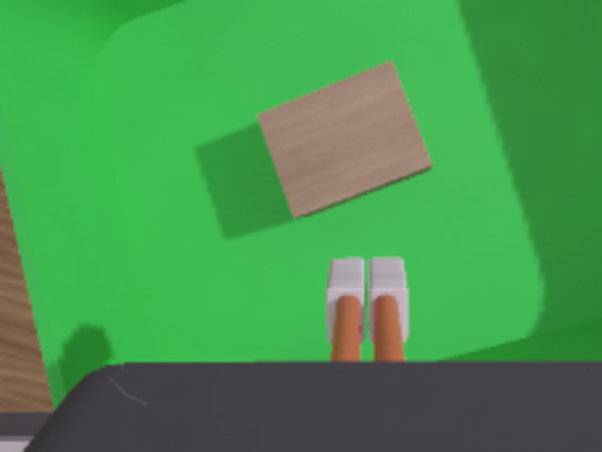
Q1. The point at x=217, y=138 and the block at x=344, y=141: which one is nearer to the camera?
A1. The block at x=344, y=141

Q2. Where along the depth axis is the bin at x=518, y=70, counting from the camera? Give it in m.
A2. Around 0.26 metres

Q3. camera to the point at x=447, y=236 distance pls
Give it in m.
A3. Around 0.28 metres

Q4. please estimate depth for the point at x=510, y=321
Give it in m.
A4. Around 0.27 metres

